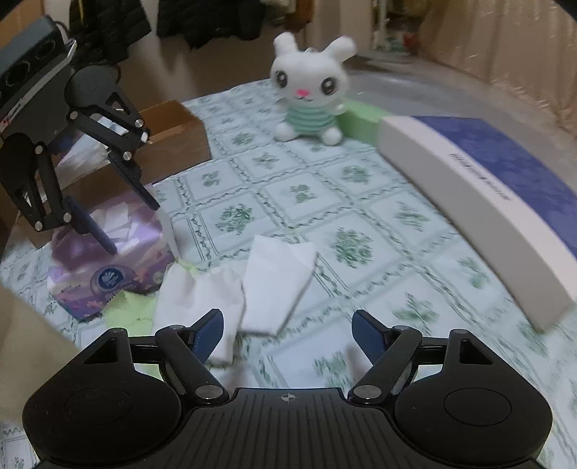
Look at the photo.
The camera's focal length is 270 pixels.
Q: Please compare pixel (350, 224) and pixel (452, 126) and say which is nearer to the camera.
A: pixel (350, 224)
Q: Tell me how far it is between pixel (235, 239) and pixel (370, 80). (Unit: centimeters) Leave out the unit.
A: 76.0
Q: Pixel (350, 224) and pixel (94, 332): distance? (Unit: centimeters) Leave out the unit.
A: 28.8
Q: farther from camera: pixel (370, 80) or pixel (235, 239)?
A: pixel (370, 80)
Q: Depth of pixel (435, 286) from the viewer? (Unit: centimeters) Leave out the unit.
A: 22.0
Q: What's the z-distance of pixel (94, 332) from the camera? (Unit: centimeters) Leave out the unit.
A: 20.6
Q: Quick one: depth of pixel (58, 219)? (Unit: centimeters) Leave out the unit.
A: 14.9
